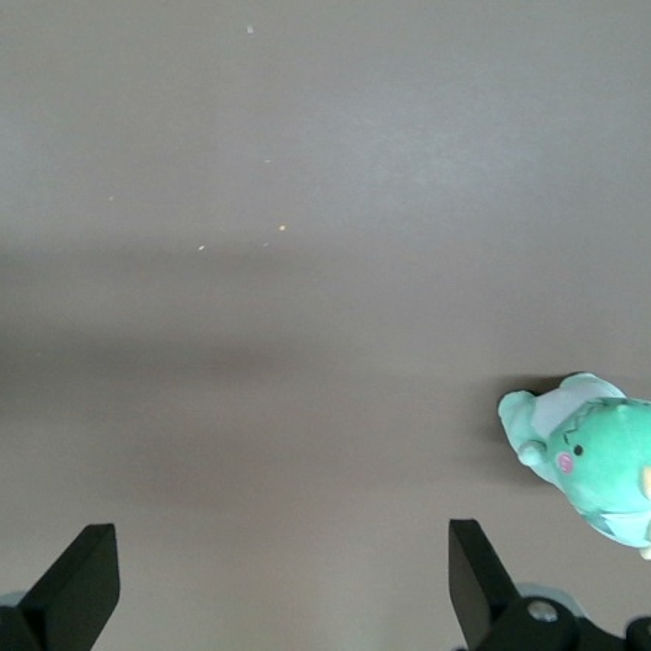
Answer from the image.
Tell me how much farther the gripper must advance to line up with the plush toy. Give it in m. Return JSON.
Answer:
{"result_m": 0.236}
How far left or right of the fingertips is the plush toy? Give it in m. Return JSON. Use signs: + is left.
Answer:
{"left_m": -0.228}
